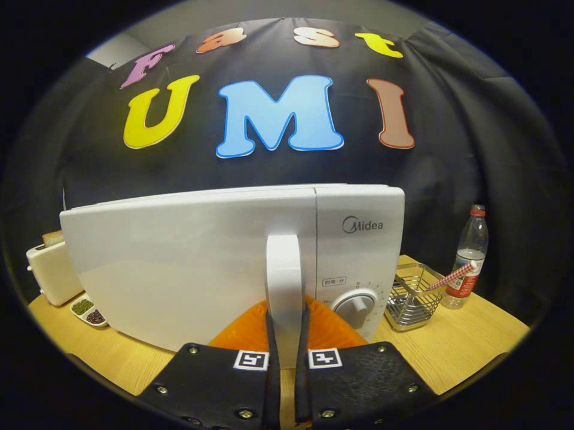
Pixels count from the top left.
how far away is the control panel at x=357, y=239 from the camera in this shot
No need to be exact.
It's 13 cm away.
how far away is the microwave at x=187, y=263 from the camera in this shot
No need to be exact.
It's 13 cm away.
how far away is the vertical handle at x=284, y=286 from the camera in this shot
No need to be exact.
It's 10 cm away.
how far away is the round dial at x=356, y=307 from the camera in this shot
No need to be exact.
It's 13 cm away.
